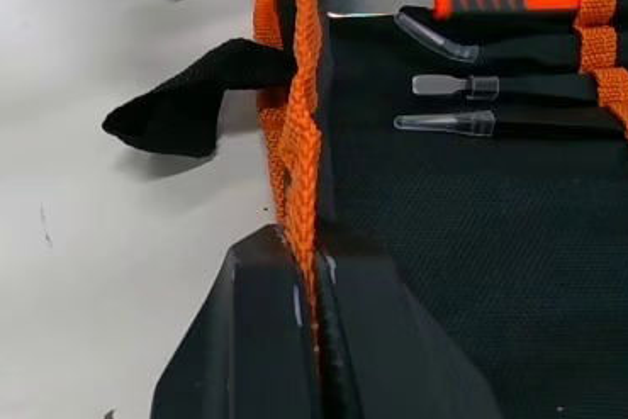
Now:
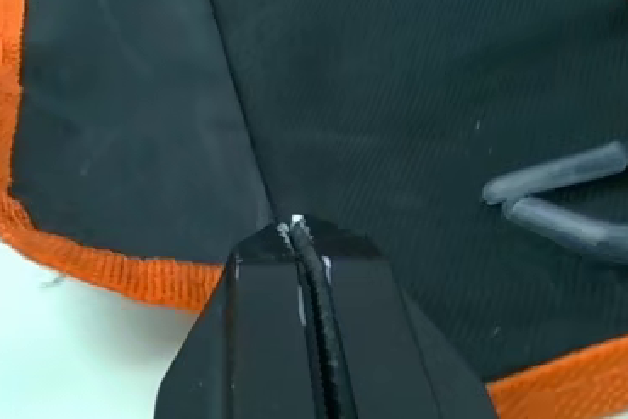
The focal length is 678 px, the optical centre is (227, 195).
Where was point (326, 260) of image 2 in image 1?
on the gripper
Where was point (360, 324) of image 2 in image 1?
on the gripper
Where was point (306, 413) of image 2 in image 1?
on the gripper
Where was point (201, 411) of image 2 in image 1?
on the gripper
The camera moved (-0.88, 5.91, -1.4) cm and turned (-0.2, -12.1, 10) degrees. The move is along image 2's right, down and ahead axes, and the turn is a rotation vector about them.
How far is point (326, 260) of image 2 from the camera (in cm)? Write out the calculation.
Match in image 1: it moves with the camera, so can't triangulate
Depth by eye: about 8.0 cm
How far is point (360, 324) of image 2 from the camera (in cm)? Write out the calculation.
Match in image 1: it moves with the camera, so can't triangulate
Depth by eye: about 6.9 cm
